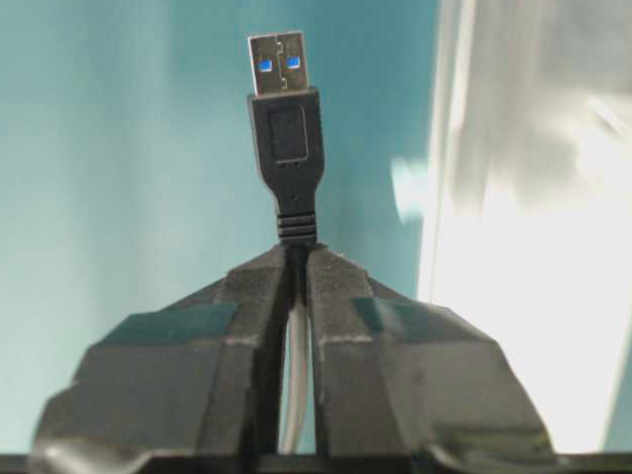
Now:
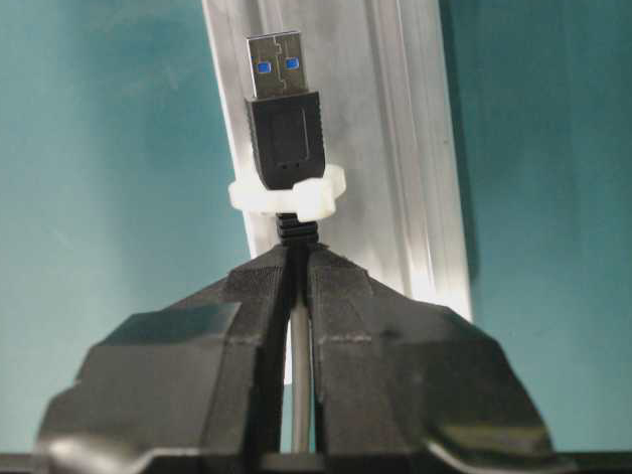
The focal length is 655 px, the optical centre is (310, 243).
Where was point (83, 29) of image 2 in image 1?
hidden
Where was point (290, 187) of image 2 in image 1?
moved
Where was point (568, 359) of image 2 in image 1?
out of view
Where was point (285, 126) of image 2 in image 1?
moved
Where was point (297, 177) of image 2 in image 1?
moved
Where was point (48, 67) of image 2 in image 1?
hidden
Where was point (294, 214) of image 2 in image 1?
moved
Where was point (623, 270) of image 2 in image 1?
out of view
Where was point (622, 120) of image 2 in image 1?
out of view
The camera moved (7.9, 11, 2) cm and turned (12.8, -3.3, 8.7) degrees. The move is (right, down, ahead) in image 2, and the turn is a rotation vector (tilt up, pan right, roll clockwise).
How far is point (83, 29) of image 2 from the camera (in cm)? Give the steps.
In image 1: hidden, so can't triangulate
Estimated depth: about 19.0 cm
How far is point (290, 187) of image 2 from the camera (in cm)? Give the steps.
In image 1: it moved, so can't triangulate
Estimated depth: about 15.6 cm
